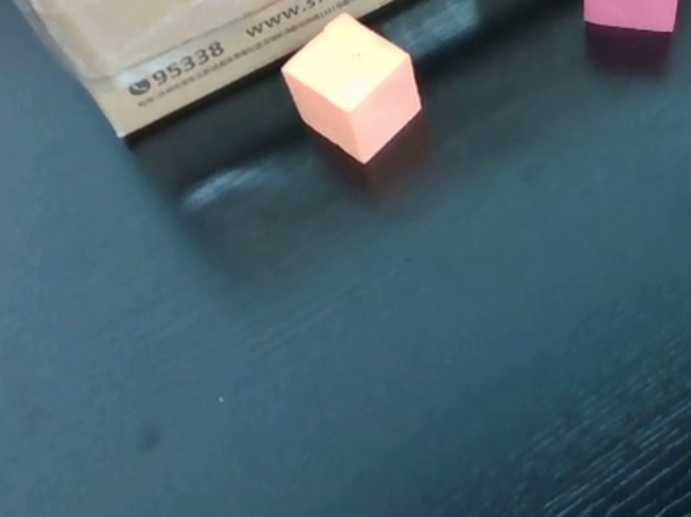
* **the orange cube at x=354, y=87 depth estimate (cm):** 41.0
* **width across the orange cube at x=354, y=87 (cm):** 5.0
